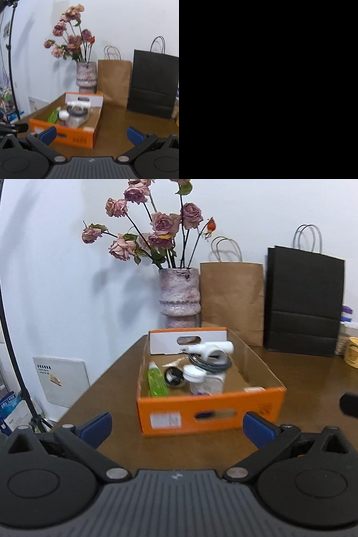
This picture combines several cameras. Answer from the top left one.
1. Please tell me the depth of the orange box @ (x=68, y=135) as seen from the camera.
29.4cm.
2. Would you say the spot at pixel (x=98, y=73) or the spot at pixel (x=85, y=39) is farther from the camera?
The spot at pixel (x=98, y=73).
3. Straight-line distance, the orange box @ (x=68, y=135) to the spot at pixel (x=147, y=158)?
28.0cm.
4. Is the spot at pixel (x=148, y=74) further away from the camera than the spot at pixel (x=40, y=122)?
Yes.
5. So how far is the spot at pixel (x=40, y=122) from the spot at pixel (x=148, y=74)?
51.3cm.
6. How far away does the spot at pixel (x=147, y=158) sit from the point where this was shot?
4.7cm.
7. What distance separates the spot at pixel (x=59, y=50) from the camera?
58.4cm.
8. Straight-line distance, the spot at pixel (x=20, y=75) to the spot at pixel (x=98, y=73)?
116.1cm.
